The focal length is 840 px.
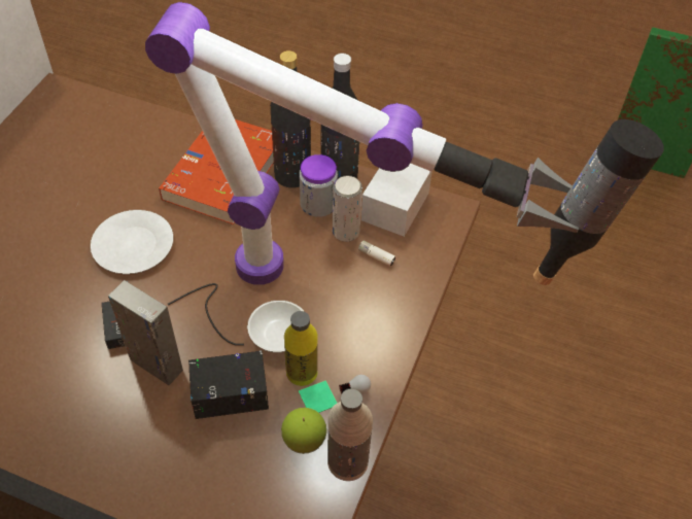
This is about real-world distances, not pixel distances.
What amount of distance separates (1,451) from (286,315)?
519 millimetres

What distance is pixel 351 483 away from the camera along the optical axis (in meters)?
1.32

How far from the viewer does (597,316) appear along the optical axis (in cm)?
246.0

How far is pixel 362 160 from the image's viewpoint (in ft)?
9.28

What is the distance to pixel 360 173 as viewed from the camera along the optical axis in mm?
1731

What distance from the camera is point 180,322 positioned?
4.905 feet

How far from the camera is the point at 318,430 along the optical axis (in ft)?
4.30

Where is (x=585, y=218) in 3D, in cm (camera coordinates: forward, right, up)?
(120.2, 34.0, 5.8)

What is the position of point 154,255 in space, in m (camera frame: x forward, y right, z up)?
(1.573, -0.359, 0.007)

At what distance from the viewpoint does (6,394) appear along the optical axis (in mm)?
1398

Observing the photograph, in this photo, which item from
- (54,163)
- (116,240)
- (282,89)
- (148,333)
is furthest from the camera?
(54,163)

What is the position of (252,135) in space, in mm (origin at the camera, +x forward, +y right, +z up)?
(1744, -194, 258)

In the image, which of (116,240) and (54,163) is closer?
(116,240)

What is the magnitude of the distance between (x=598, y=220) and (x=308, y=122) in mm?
616

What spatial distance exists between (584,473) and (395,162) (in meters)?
1.27

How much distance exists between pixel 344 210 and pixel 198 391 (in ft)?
1.42

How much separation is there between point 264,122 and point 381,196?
143.4cm

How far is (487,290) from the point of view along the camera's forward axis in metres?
2.51

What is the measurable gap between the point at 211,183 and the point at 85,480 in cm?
62.3

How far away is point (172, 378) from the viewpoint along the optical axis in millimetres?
1413

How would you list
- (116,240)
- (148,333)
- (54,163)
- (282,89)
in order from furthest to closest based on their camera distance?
1. (54,163)
2. (116,240)
3. (148,333)
4. (282,89)

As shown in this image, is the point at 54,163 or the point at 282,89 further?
the point at 54,163

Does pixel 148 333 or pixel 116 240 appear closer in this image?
pixel 148 333
